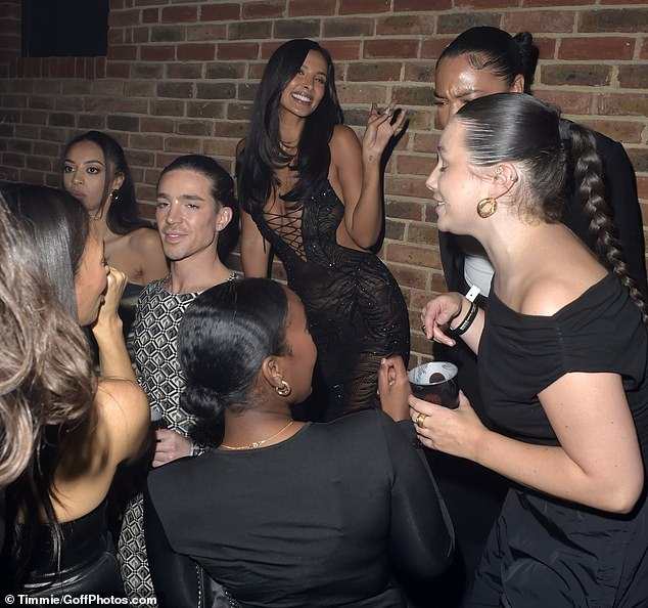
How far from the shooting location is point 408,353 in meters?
3.07

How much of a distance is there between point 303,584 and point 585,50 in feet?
7.26

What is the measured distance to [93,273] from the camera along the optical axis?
1.54m

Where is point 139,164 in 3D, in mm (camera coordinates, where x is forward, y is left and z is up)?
(4148, 1136, 859)

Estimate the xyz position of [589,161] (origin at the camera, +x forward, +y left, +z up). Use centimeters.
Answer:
(178, -70, 38)

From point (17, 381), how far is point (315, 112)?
2.38m

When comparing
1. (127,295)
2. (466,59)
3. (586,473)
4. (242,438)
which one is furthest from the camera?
(127,295)

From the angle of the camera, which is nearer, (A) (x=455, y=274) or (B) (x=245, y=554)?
(B) (x=245, y=554)

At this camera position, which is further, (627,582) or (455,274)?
(455,274)

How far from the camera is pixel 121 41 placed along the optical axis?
13.7ft

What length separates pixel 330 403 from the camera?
9.97 feet

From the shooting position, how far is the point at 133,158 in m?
4.18

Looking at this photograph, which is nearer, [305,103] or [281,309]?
[281,309]

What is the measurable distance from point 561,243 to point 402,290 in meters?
1.80

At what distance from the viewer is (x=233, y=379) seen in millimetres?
1555

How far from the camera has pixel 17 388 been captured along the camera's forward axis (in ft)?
3.27

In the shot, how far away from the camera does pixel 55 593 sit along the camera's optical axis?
147 centimetres

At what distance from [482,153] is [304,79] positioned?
1698mm

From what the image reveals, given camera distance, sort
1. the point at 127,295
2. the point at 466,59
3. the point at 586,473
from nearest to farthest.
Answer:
the point at 586,473 < the point at 466,59 < the point at 127,295

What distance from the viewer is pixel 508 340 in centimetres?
142

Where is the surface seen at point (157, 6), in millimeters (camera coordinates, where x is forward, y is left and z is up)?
(3959, 976, 1745)

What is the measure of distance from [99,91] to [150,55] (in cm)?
51

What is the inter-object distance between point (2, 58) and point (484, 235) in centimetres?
460
